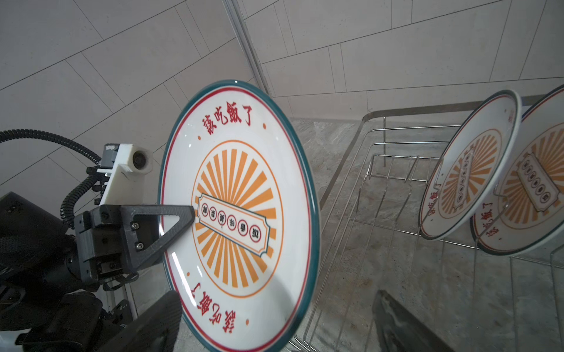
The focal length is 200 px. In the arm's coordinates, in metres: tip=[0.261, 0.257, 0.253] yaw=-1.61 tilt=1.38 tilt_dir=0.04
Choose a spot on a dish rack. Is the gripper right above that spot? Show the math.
Dish rack: pixel (486, 301)
Spot straight below the gripper: (286, 322)
Gap right in the picture ≈ 0.185 m
Gap up in the picture ≈ 0.061 m
Picture right, in the arm's axes = (cos(yaw), sin(yaw)) = (cos(-1.61), sin(-1.61)) = (-0.039, -0.999)
Picture up, in the arm's axes = (-sin(yaw), cos(yaw)) = (0.999, -0.039)
Move = gap right × picture right + gap up × picture up = 0.185 × (-0.039, -0.999) + 0.061 × (0.999, -0.039) = (0.054, -0.187) m
Target = tip + move = (0.261, 0.257) + (0.054, -0.187) = (0.315, 0.070) m
Distance to move = √(0.054² + (-0.187)²) = 0.195 m
Lined up (within 0.02 m)? 0.195 ≥ 0.02, so no
